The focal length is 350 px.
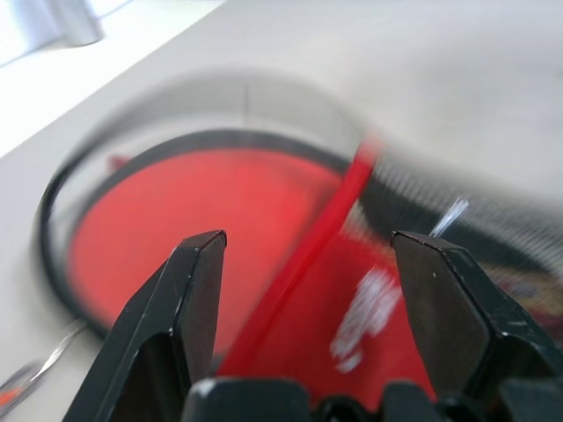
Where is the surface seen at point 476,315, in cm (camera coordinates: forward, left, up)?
(6.3, -3.6, -1.9)

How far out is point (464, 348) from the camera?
0.066 m

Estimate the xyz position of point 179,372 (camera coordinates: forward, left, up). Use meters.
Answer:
(0.063, 0.019, -0.029)

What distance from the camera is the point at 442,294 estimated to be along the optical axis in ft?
0.243

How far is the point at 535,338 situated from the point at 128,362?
0.068 metres

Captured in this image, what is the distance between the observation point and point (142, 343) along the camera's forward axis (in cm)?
5.8

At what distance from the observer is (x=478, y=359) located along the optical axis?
6.2 centimetres

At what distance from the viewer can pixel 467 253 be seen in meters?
0.079

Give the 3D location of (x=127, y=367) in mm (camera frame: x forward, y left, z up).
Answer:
(55, 25, -25)

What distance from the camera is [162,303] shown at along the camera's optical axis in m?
0.064

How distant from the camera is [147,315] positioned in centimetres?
6.3

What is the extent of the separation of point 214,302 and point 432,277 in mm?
52

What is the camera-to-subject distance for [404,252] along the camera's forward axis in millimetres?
99

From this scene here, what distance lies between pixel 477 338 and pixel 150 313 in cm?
6.0

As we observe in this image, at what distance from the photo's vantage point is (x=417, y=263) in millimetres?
88
